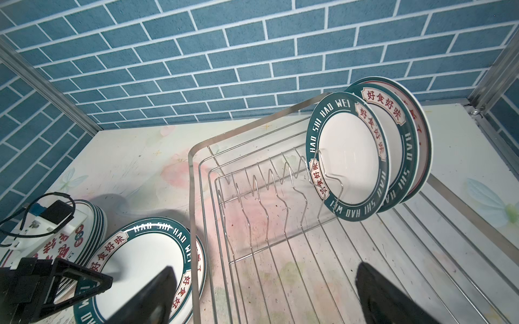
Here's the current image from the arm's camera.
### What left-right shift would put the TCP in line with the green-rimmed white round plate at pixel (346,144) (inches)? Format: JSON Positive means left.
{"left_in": -5.1}

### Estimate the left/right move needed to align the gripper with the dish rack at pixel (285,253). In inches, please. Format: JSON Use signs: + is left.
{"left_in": -1.6}

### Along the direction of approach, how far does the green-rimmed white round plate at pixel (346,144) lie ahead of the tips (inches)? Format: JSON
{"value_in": 7.9}

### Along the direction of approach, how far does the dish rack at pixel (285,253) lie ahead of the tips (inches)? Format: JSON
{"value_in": 6.2}

